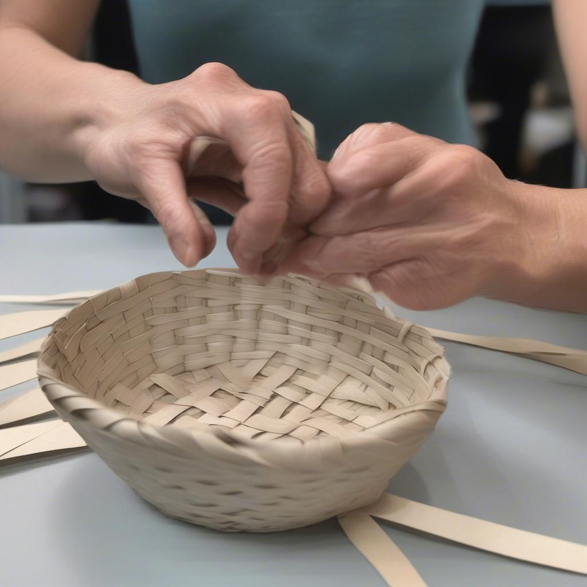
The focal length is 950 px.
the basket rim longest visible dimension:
5.7in
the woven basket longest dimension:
7.9in
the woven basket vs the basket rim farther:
the woven basket
